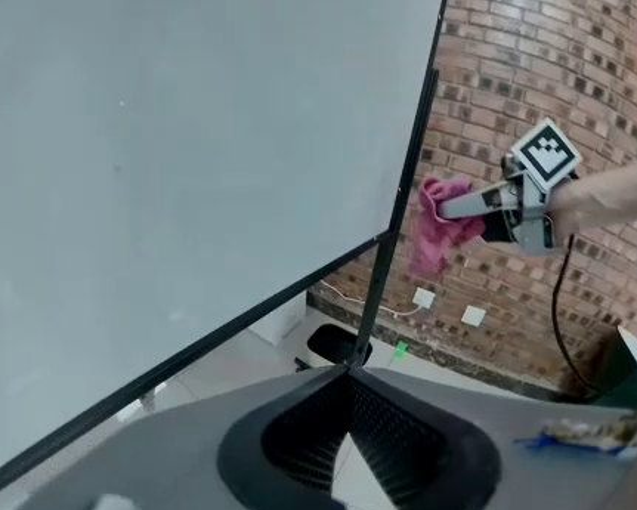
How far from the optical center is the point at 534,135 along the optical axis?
163 mm

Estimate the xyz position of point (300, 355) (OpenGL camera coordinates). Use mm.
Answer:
(-108, -532, -1152)

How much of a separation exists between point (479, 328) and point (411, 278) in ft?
1.426

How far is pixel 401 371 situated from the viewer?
1076 millimetres

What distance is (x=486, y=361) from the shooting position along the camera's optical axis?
902mm

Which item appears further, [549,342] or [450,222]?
[549,342]

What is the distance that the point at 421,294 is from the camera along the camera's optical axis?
99.1 centimetres

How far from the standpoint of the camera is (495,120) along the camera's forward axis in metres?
0.529

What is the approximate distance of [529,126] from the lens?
0.466 meters

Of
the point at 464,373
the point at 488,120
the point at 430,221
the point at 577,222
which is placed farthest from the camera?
the point at 464,373

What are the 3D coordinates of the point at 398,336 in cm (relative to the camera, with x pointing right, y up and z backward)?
(43.3, -46.3, -115.3)

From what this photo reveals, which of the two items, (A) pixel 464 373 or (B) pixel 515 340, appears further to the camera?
(A) pixel 464 373

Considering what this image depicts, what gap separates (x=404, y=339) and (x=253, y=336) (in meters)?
0.847

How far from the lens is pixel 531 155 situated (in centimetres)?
17.0

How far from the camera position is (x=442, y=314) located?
38.08 inches

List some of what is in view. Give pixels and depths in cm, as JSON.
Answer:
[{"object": "pink cloth", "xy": [433, 221], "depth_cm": 28.6}]

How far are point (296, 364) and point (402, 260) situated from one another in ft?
2.463

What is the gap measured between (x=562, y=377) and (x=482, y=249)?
37.47 inches
